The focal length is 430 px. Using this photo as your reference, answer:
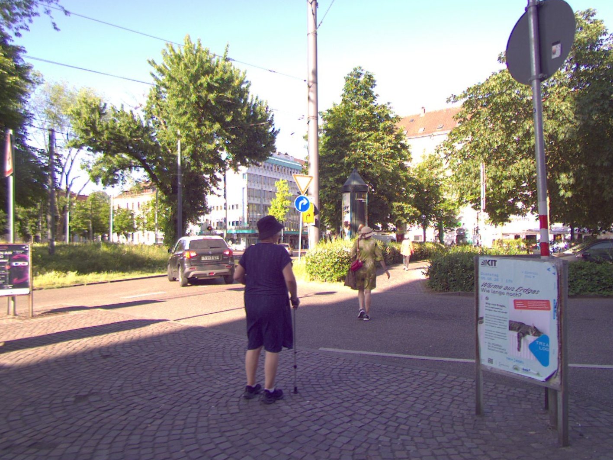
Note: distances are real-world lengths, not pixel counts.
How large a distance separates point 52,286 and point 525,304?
46.6 ft

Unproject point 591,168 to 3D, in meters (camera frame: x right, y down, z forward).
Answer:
(10.04, -2.06, 15.15)

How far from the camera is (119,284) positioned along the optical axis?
1357cm

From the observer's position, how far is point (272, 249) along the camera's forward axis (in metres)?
3.69

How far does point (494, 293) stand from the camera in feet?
10.9

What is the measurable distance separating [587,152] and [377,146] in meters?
13.2

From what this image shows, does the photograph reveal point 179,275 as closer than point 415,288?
No

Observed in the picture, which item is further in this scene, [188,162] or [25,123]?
[188,162]

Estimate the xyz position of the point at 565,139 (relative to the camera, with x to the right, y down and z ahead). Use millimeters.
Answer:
(8839, -2971, 14683)

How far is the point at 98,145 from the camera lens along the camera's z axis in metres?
35.3

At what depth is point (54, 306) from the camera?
8546 mm

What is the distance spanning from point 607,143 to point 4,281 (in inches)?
666

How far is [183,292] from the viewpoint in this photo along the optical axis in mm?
10779

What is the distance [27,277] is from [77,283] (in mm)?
7855

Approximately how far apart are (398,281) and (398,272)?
235cm

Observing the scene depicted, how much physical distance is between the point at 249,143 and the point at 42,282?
31066 mm

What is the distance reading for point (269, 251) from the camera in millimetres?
3677

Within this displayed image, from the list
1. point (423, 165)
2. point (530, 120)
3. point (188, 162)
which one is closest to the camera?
point (530, 120)

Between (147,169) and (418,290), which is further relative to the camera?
(147,169)

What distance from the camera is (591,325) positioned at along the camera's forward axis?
7.09 m

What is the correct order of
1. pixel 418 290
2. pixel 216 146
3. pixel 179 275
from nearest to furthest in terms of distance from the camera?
pixel 418 290 < pixel 179 275 < pixel 216 146

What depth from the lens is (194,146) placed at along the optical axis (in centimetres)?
3517

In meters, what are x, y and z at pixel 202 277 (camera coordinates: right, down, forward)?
(-3.83, 1.70, 15.67)
